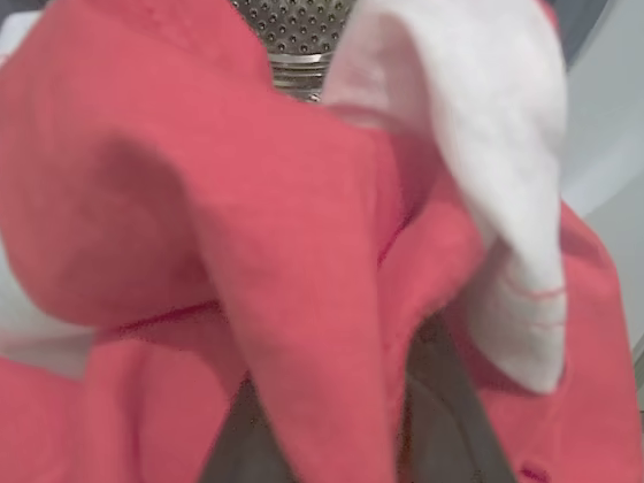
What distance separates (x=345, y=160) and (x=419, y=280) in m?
0.019

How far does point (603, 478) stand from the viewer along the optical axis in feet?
0.328

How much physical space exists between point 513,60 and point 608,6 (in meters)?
0.257

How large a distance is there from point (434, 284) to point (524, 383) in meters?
0.024

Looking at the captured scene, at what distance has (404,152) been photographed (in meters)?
0.082

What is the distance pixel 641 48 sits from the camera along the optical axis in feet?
0.941

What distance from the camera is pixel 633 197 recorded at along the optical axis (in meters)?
0.338

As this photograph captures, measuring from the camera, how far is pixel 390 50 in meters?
0.078

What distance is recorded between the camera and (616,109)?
313 mm

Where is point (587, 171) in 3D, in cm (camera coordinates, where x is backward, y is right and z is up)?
(-34.1, 16.7, 4.4)

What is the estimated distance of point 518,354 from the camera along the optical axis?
8.2 centimetres

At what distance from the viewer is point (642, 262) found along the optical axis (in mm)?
380

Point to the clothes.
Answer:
(159, 211)

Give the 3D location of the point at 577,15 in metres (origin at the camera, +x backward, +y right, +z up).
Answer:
(-0.274, 0.132, 0.117)
